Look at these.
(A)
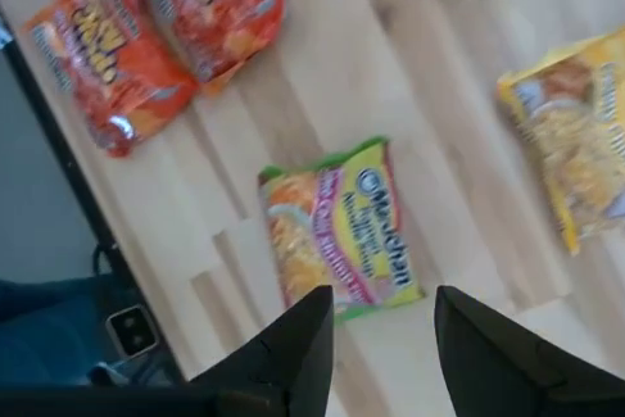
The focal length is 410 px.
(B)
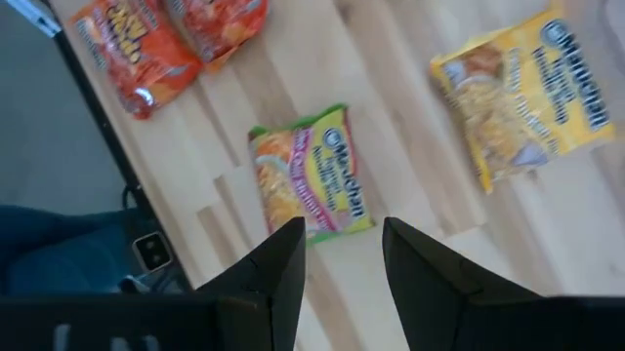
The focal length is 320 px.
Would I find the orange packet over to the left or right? left
